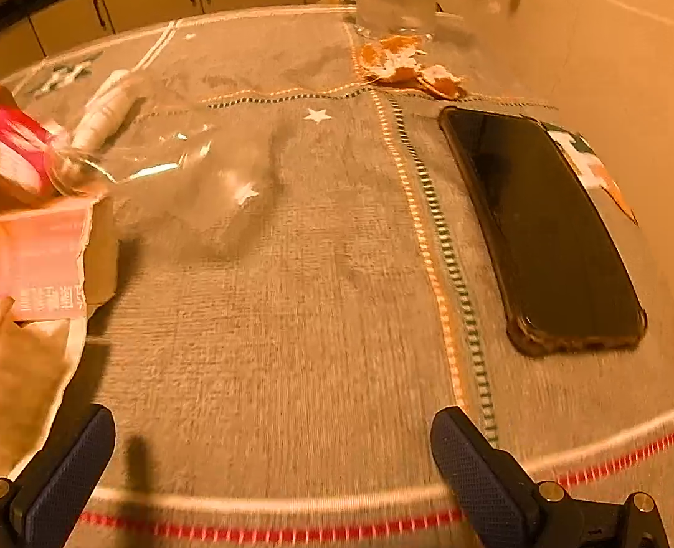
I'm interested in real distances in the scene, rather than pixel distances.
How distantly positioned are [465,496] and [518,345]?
71 millimetres

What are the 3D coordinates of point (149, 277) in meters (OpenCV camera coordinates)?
(-0.081, 0.001, 0.151)

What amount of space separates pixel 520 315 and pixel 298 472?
100 mm

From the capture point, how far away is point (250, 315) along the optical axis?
141 mm

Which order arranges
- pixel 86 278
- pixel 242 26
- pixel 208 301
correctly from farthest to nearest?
1. pixel 242 26
2. pixel 208 301
3. pixel 86 278

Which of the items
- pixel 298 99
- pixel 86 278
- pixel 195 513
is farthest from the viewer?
pixel 298 99

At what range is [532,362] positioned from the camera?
0.436ft

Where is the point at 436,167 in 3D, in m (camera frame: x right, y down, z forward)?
(0.055, -0.057, 0.196)

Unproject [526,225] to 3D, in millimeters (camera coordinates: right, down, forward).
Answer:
(91, -24, 164)

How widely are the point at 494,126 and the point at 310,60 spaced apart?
0.523 ft

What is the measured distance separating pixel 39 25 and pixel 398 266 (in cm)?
173.0

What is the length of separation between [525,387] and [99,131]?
26.9 centimetres

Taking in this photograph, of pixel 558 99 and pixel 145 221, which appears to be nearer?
pixel 145 221

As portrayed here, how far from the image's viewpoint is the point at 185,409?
0.118 m

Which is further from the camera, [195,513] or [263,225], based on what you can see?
[263,225]

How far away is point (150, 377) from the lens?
12.4cm

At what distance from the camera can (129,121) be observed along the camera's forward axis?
0.756 feet

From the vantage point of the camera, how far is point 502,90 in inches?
10.30

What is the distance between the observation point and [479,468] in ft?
0.260

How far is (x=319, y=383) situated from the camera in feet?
0.417

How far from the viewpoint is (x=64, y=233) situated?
0.118m

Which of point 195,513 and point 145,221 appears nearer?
point 195,513

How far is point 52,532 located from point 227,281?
0.114 m
